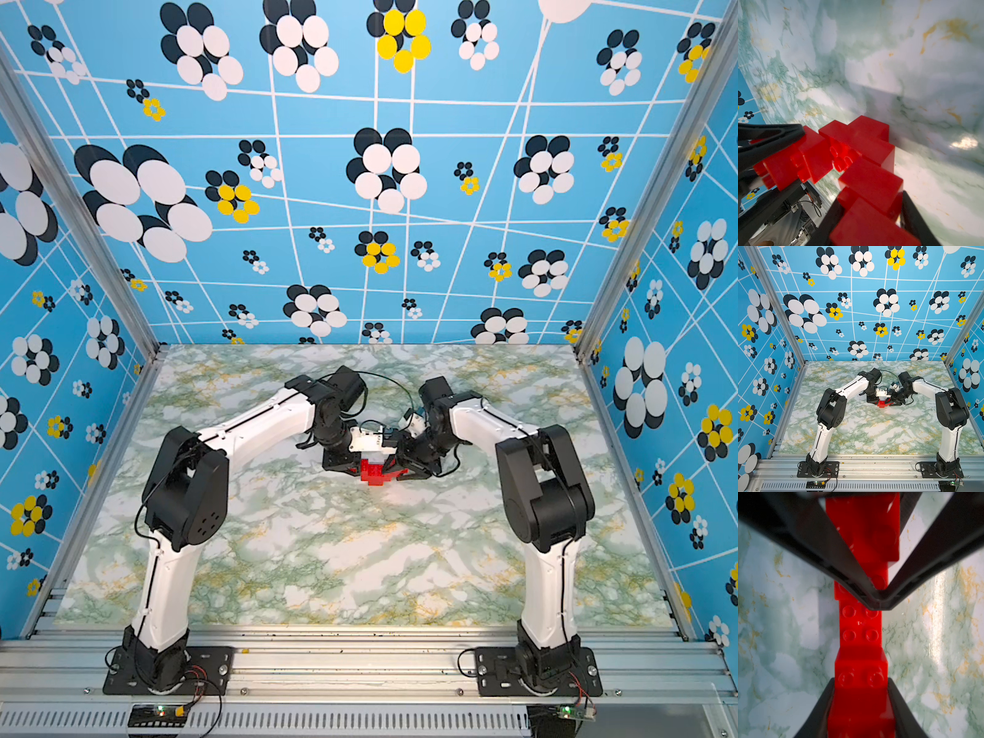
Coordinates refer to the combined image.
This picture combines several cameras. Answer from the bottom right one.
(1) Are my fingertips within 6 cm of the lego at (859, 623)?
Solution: yep
